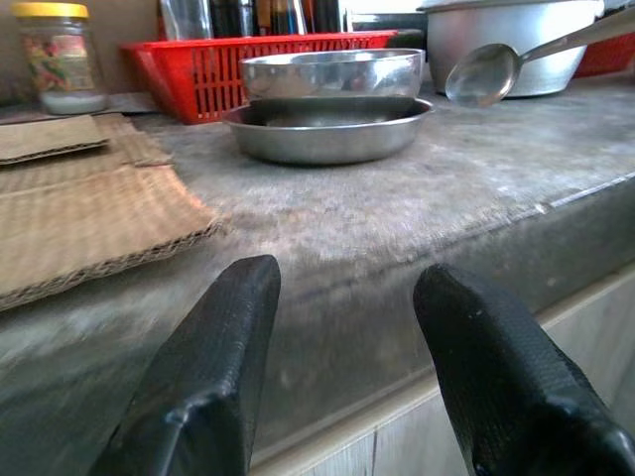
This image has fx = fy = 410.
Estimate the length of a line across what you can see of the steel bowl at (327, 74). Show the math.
True span: about 13.2 cm
Edges: (242, 75), (421, 73)
Apparent span = sqrt((421 - 242)^2 + (75 - 73)^2) = 179 px
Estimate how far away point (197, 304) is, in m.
0.08
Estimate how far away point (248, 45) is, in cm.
41.5
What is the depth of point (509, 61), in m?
0.46
